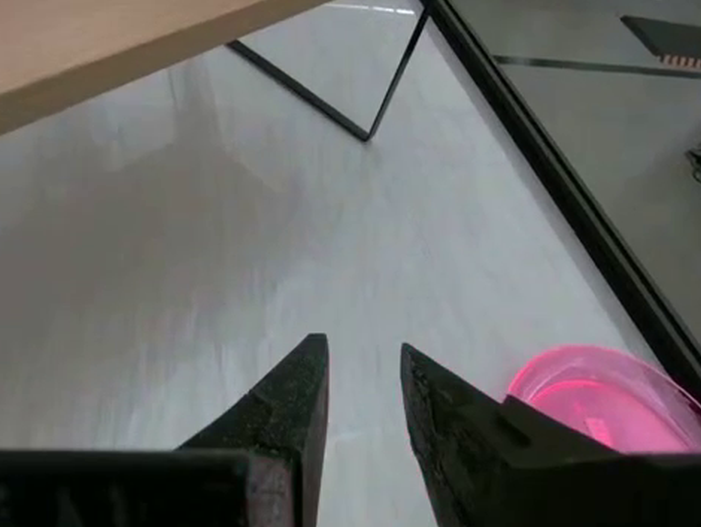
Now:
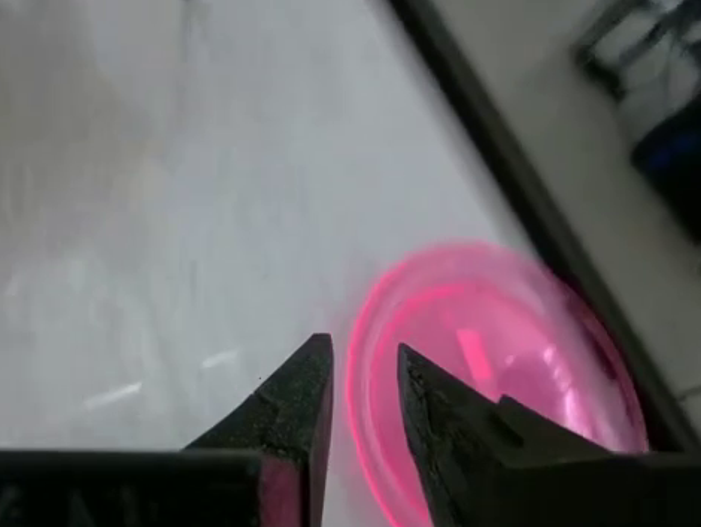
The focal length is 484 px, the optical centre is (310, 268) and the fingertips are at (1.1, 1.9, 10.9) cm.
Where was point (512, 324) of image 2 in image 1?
[636, 418]
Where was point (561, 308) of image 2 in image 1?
[684, 409]
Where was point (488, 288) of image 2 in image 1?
[613, 386]
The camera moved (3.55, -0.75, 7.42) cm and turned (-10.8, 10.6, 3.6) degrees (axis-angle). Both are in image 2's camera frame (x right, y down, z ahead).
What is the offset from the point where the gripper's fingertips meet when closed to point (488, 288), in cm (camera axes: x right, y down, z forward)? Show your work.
Match in image 1: (613, 386)
Lens distortion: small
Corrected for the turn = (613, 386) rotated by (10.8, -10.6, -3.6) degrees = (498, 272)
Shift in y = 272 − 288 = -16 px
Pixels from centre = 272 − 268 = 4 px
Depth = (focal length × move down − pixels from centre × move ahead) / shift = (484 × (-0.75) − 4 × 7.42) / (-16) = (-363 − 29.68) / (-16) = -392.68 / (-16) = 24.5 cm
Right of the camera = (x − centre x) × depth / focal length = (488 − 310) × 24.5 / 484 = 9.0 cm
Down from the camera = (y − centre y) × depth / focal length = (288 − 268) × 24.5 / 484 = 1.0 cm
From the fingertips = (right, down, depth) − fingertips = (9.0, 1.0, 24.5) − (1.1, 1.9, 10.9) = (7.9, -0.9, 13.6) cm
Between the fingers? no
